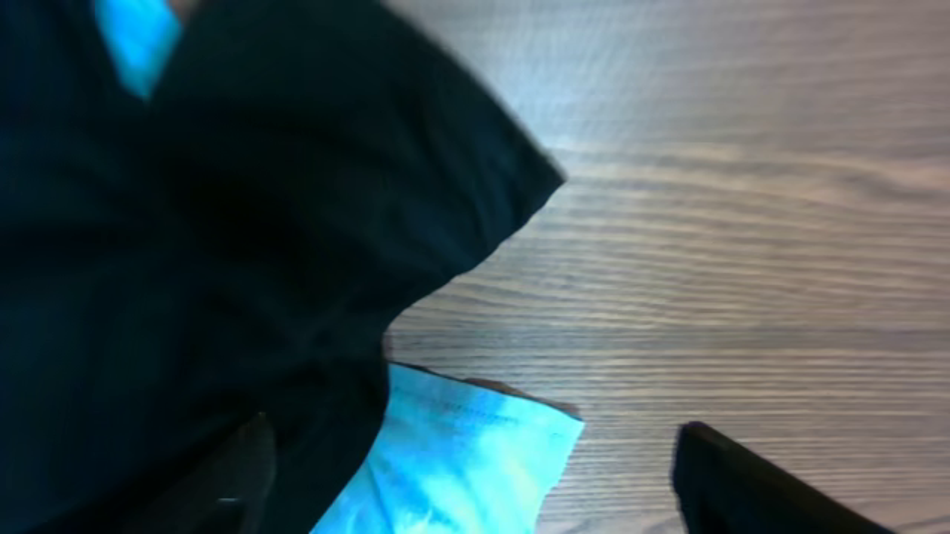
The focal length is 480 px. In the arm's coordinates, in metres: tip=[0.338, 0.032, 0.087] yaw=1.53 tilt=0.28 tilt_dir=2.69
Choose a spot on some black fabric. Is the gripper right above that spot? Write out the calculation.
Black fabric: pixel (239, 215)
Going straight down, the gripper lands at: (446, 308)
Gap right in the picture ≈ -0.072 m
Gap up in the picture ≈ 0.036 m
Picture right, in the arm's axes = (cos(yaw), sin(yaw)) = (cos(1.53), sin(1.53)) = (0.041, 0.999)
Picture up, in the arm's axes = (-sin(yaw), cos(yaw)) = (-0.999, 0.041)
Move = gap right * picture right + gap up * picture up = -0.072 * (0.041, 0.999) + 0.036 * (-0.999, 0.041) = (-0.039, -0.070) m
Goal = tip + move = (0.338, 0.032) + (-0.039, -0.070) = (0.299, -0.038) m
Distance to move = sqrt((-0.039)^2 + (-0.070)^2) = 0.080 m
Lined up (within 0.02 m)? 0.080 >= 0.02, so no
